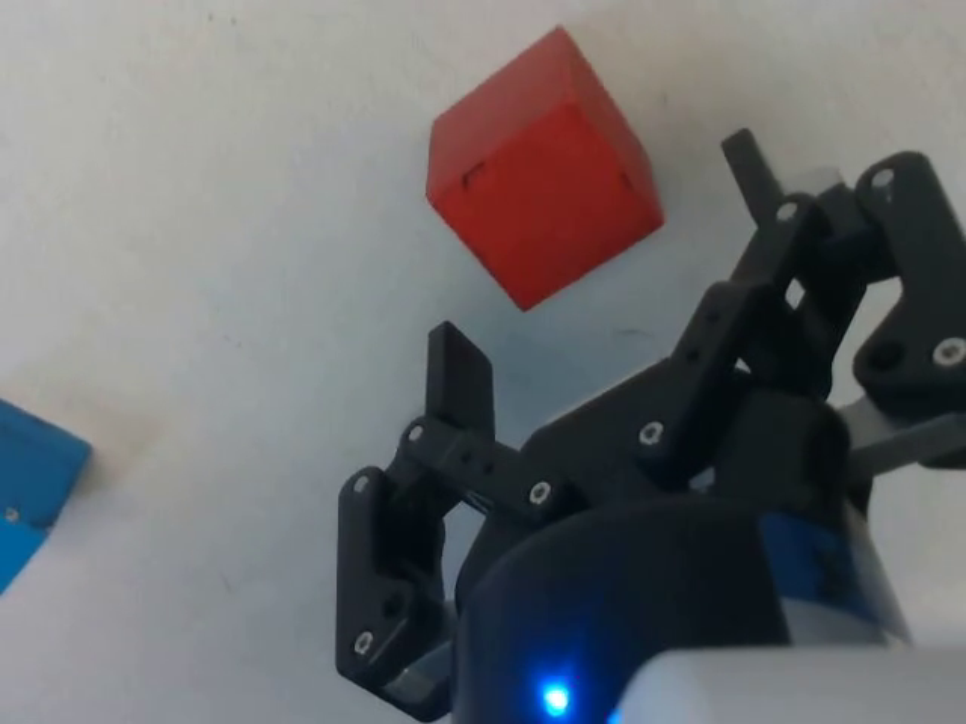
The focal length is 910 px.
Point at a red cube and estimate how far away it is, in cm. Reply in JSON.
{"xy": [539, 165], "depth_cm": 24.5}
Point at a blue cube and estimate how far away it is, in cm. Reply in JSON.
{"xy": [32, 483], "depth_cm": 35.1}
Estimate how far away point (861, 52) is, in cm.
27.8
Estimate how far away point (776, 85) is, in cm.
28.4
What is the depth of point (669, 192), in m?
0.307
